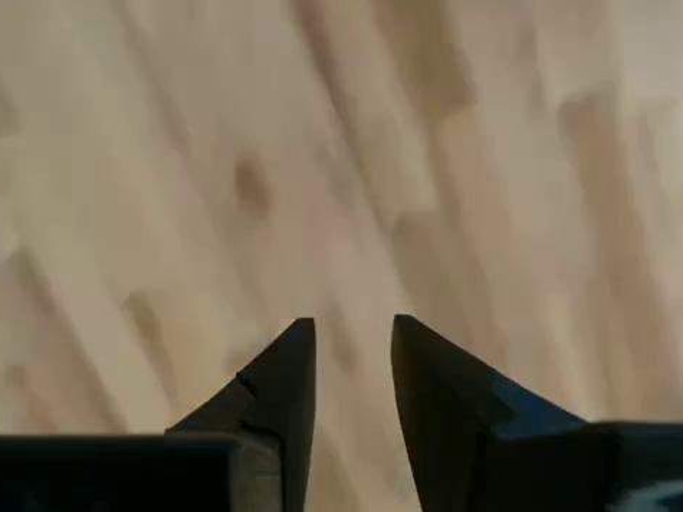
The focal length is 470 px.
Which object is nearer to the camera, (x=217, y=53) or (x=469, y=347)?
(x=217, y=53)

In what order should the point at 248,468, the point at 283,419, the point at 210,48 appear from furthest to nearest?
the point at 210,48
the point at 283,419
the point at 248,468

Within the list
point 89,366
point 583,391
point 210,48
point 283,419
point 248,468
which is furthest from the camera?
point 583,391

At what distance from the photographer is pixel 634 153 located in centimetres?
31.0

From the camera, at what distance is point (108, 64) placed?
0.903ft

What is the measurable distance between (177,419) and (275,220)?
0.528 feet

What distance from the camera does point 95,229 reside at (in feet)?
0.968

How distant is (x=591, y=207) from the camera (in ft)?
1.035

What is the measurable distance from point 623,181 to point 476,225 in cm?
9.8

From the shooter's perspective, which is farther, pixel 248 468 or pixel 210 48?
pixel 210 48

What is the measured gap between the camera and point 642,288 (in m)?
0.330

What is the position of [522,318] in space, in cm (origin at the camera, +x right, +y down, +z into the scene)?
(12.4, 4.3, 32.9)

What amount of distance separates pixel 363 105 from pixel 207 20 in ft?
0.350

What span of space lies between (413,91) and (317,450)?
0.843 ft

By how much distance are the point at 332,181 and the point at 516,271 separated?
13.8cm

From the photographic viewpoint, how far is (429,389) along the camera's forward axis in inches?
3.11

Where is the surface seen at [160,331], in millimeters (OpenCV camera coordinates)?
(-125, 52, 313)

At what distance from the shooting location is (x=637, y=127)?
0.306 m

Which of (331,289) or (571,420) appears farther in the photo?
(331,289)

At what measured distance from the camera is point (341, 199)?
0.994 feet

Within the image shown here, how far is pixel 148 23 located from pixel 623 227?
329 millimetres

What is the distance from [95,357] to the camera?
1.028ft

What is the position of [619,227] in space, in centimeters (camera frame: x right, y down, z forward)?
(18.3, -1.9, 32.0)
